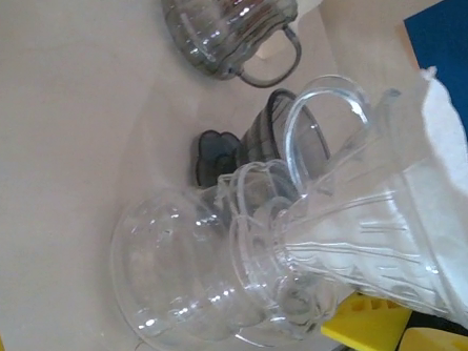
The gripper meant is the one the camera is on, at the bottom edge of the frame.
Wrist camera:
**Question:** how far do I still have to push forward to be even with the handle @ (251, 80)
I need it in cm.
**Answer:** 35.8 centimeters.

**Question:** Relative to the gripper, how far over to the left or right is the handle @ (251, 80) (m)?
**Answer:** 0.053 meters to the right.

